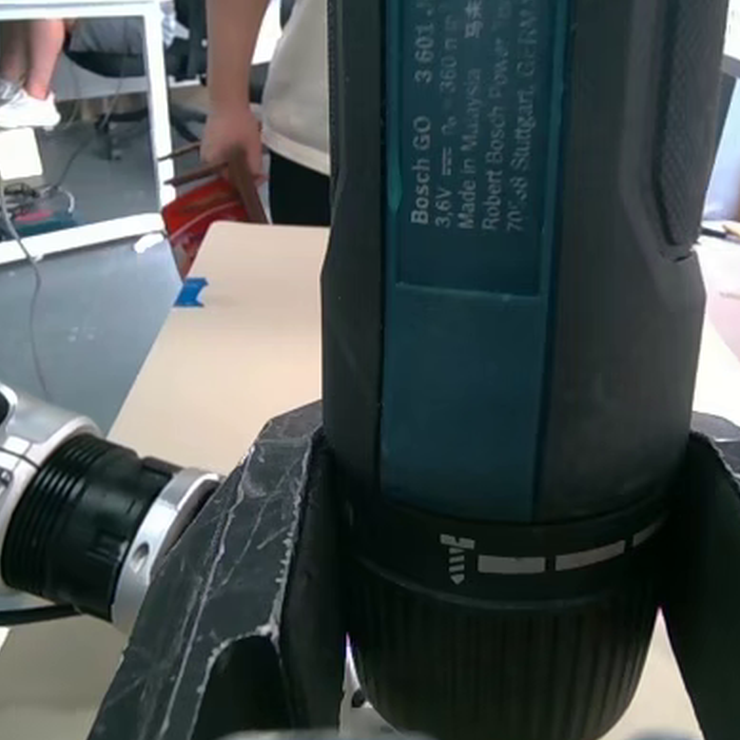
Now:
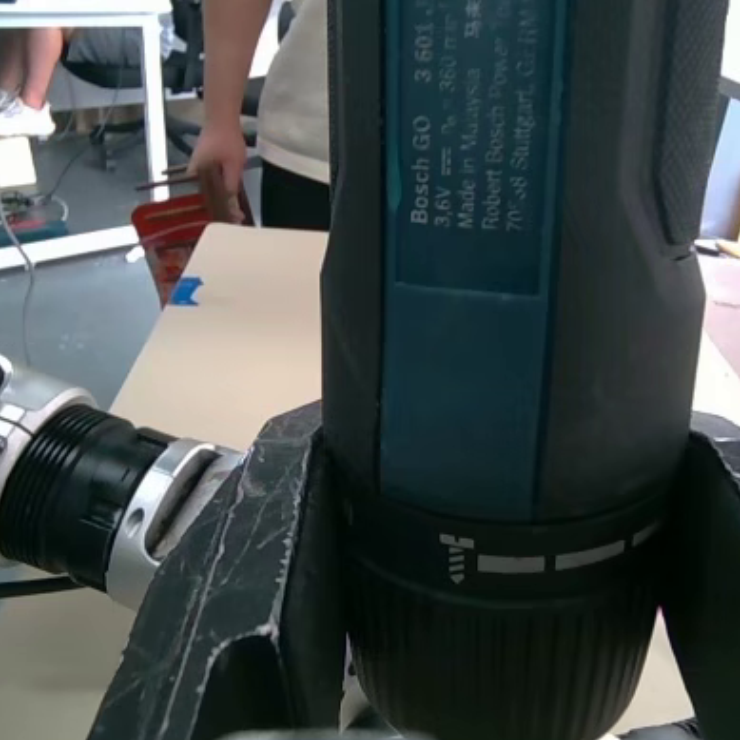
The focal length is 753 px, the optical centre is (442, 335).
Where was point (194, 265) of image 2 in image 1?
[199, 265]
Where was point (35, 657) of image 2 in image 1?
[48, 669]
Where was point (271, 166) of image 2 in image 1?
[276, 156]
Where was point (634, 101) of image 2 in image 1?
on the gripper
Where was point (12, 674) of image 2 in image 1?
[27, 687]
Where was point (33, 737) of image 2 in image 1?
out of view
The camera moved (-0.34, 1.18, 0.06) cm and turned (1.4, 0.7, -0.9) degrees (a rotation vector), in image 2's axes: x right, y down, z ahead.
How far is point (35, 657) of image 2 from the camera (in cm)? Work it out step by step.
Match in image 1: (48, 669)
Lens distortion: small
Without the rotation = (48, 669) rotated by (-1.4, -0.7, 0.9) degrees = (26, 687)
Disparity in y = 687 − 657 = 30 px
Pixels from centre = 687 − 335 = 352 px
Depth = (focal length × move down − pixels from centre × move ahead) ÷ disparity = (753 × 1.18 − 352 × 0.06) ÷ 30 = (888.54 − 21.12) ÷ 30 = 867.42 ÷ 30 = 28.9 cm
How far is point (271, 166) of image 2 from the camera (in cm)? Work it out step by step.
Match in image 1: (276, 156)
Lens distortion: small
Without the rotation = (276, 156) rotated by (-1.4, -0.7, 0.9) degrees = (270, 172)
Disparity in y = 172 − 166 = 6 px, too small to triangulate
Depth by eye ≈ 96.3 cm
